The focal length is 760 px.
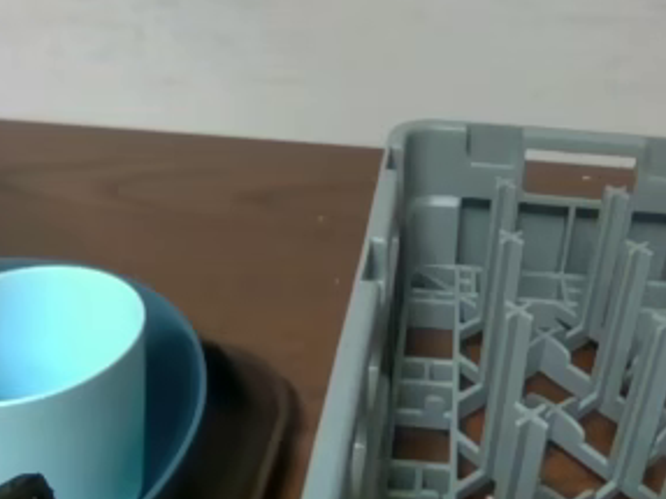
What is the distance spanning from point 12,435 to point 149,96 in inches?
17.18

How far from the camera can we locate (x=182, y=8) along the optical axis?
0.595 m

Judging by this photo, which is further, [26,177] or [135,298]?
[26,177]

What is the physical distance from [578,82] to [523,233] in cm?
21.3

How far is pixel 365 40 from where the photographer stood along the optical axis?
58.3 cm

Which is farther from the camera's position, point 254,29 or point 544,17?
point 254,29

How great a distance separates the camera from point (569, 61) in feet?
1.846

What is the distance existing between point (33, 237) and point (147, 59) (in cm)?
20.4

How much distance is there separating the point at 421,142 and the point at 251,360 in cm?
14.1

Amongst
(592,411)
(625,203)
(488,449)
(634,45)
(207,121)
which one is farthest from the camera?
(207,121)

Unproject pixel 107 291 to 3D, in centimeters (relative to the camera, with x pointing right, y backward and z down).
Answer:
(-8.0, -27.9, 1.5)

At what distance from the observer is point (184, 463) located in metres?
0.273

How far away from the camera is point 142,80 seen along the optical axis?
0.630 meters

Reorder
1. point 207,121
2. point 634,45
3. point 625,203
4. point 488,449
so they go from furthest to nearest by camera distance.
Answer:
1. point 207,121
2. point 634,45
3. point 625,203
4. point 488,449

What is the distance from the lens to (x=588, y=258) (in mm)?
418

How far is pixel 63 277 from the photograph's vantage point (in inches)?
11.25

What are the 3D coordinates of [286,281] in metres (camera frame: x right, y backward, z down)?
(-0.025, -0.441, 0.019)

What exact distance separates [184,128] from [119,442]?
421mm

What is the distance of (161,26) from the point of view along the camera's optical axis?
60.6cm

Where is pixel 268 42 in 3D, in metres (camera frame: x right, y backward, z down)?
(-0.049, -0.597, -0.161)

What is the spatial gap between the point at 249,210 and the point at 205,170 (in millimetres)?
73

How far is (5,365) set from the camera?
0.291 meters

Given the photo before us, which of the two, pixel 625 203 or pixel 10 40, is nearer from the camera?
pixel 625 203
